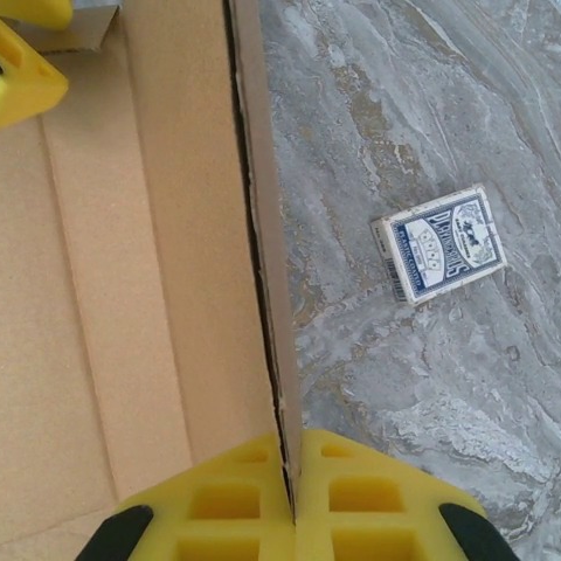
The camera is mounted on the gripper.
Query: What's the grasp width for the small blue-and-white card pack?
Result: 6.4 cm.
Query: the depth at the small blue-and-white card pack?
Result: 32.7 cm.
